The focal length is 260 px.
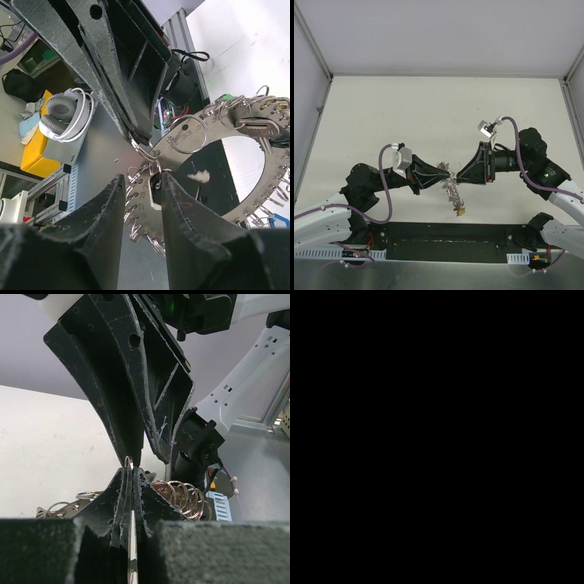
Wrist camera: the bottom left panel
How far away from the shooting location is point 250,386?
0.45 m

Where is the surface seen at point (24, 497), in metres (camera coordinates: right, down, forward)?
(-0.219, 0.107, 0.465)

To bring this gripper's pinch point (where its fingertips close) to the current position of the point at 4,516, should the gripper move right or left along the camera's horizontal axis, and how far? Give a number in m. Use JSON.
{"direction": "left", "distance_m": 0.229}

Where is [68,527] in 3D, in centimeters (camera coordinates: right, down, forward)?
(-1.0, 1.1, 3.3)

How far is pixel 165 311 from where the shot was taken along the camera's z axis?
0.28 metres

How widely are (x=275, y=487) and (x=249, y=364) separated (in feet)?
0.97

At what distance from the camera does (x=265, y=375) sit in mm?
439

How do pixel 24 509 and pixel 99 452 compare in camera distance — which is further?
pixel 99 452

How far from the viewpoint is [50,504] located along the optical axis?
463 millimetres

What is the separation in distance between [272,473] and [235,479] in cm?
11.7

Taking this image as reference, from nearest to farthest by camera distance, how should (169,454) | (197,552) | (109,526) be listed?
(197,552), (109,526), (169,454)

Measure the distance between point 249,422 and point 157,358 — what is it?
65.9cm

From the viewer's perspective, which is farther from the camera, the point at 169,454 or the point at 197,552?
the point at 169,454

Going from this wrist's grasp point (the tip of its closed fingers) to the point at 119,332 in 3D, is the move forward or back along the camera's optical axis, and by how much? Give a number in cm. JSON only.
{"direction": "forward", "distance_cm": 2.8}

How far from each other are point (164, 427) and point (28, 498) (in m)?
0.37

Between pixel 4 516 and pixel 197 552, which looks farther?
pixel 4 516

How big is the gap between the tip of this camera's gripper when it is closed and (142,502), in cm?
5.7

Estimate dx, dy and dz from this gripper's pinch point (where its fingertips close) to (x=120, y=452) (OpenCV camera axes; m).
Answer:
(-0.011, -0.010, 0.041)

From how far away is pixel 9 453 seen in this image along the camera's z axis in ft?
1.79

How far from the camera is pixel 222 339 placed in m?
0.68

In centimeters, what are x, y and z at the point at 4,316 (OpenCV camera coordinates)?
(-37.7, -32.8, 68.5)

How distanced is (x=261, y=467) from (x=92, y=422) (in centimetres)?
43.3

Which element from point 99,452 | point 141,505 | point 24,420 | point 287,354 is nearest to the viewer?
point 141,505

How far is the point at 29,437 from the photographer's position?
0.59m

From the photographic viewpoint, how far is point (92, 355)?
19.4 centimetres

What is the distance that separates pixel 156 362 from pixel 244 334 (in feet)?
1.84

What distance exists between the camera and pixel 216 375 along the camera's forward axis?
738 millimetres
